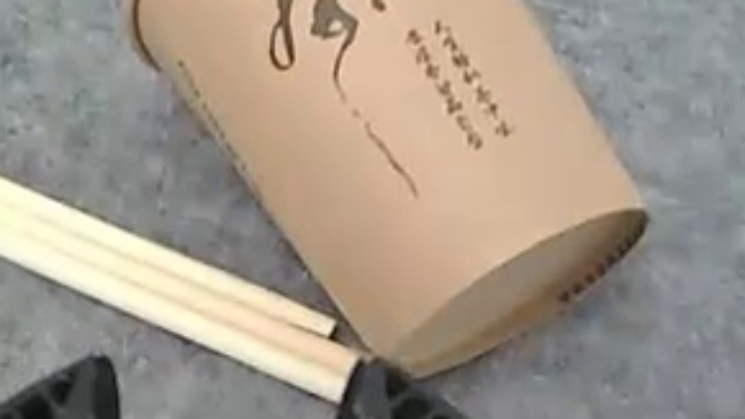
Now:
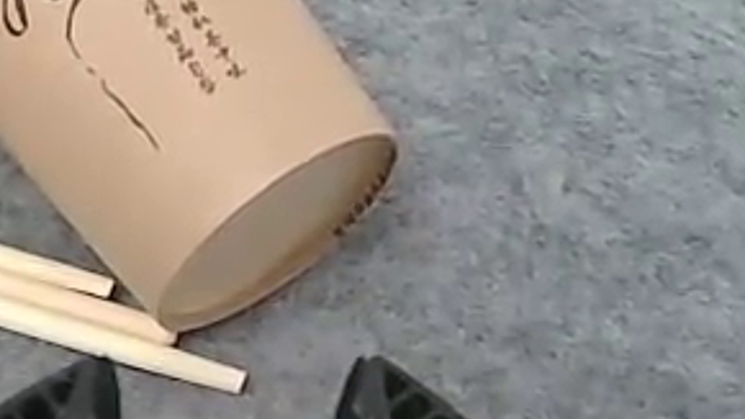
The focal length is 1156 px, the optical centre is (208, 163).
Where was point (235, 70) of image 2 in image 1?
[503, 128]
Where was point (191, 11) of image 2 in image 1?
[462, 65]
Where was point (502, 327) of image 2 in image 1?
[724, 415]
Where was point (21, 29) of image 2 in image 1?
[287, 64]
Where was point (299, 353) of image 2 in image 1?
[514, 415]
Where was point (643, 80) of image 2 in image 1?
out of view
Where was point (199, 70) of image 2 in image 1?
[467, 125]
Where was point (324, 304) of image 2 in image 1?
[540, 369]
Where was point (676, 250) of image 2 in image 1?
out of view
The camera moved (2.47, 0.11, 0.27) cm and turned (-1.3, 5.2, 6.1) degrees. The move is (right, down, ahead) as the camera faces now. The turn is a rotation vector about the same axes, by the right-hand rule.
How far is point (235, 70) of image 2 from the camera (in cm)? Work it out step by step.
Match in image 1: (503, 128)
Lens distortion: small
Without the rotation = (503, 128) rotated by (1.3, -5.2, -6.1) degrees = (387, 78)
Shift in x = 387 - 235 = 152 px
Pixels from centre = 387 - 208 = 179 px
Depth = (focal length * move right - pixels from centre * move ahead) / shift = (1156 * 2.47 - 179 * 0.27) / 152 = (2855.32 - 48.33) / 152 = 2806.99 / 152 = 18.5 cm
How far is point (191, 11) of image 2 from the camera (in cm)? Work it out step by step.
Match in image 1: (462, 65)
Lens distortion: small
Without the rotation = (462, 65) rotated by (1.3, -5.2, -6.1) degrees = (342, 20)
Shift in x = 342 - 191 = 151 px
Pixels from centre = 342 - 208 = 134 px
Depth = (focal length * move right - pixels from centre * move ahead) / shift = (1156 * 2.47 - 134 * 0.27) / 151 = (2855.32 - 36.18) / 151 = 2819.14 / 151 = 18.7 cm
